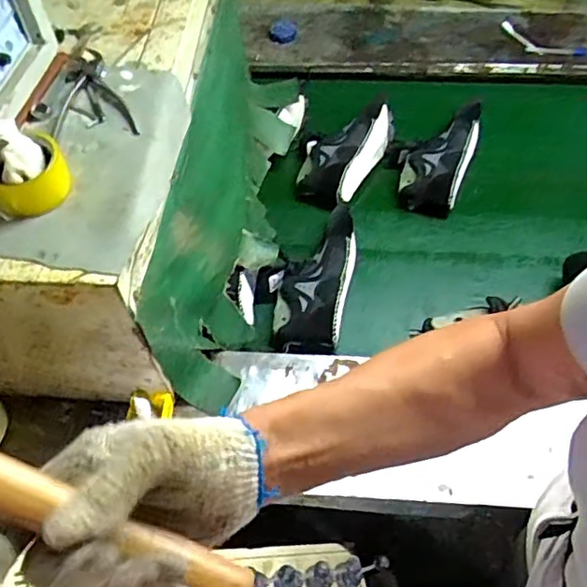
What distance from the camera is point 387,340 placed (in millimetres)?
1069

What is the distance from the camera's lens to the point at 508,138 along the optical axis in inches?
49.00

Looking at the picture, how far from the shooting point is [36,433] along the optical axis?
953mm

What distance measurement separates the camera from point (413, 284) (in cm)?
114.1

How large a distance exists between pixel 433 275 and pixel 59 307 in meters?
0.70

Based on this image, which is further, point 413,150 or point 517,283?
point 413,150

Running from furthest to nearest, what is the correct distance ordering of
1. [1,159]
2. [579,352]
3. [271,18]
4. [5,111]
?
[271,18], [5,111], [1,159], [579,352]

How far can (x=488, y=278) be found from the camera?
45.14 inches

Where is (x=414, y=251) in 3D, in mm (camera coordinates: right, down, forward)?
(241, -83, 1198)

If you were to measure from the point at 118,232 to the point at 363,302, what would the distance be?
0.52 meters

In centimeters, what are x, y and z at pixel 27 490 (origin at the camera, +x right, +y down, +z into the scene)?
(-13.4, 9.9, 30.4)

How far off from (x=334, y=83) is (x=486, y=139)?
0.36 meters

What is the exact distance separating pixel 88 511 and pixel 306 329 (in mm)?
737

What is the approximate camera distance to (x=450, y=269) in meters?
1.16

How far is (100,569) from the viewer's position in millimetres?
285

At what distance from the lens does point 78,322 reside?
2.433 ft

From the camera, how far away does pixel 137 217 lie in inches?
29.10

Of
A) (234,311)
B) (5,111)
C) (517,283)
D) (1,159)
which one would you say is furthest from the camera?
(517,283)

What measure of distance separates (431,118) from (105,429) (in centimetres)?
116.6

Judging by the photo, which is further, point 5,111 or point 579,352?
point 5,111

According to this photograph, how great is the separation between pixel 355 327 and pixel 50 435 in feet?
1.75

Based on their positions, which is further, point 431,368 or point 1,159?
point 1,159

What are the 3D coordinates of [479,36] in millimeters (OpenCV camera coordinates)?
(438, -603, 1416)
